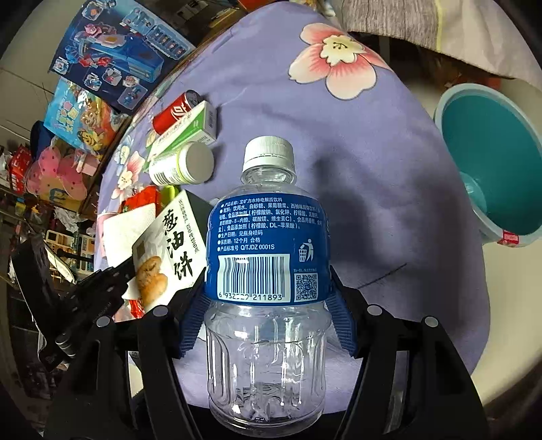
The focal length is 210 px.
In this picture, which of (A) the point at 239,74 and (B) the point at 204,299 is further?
(A) the point at 239,74

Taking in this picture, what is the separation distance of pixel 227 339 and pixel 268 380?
0.088 ft

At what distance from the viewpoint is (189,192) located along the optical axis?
17.8 cm

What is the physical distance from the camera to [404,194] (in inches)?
5.09

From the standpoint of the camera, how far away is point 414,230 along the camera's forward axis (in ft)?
0.395

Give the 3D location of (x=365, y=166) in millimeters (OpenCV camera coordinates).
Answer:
(79, -42, 152)

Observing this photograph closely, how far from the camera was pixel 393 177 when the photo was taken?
13.7 centimetres

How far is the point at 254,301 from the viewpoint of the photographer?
0.074m

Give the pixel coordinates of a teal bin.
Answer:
[447,112]

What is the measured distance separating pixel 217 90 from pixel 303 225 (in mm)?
342

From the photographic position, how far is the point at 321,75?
19.9cm

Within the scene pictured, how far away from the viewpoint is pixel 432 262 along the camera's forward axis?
109mm

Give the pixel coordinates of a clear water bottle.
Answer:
(268, 250)

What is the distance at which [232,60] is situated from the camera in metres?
0.318

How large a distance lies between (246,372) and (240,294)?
4.1cm

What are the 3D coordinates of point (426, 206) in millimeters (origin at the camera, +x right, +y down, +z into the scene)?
(115, -8, 119)

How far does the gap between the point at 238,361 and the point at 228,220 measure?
6.6cm

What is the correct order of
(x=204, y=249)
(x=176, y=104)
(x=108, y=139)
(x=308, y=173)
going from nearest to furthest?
1. (x=204, y=249)
2. (x=308, y=173)
3. (x=176, y=104)
4. (x=108, y=139)

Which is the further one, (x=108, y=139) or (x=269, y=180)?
(x=108, y=139)
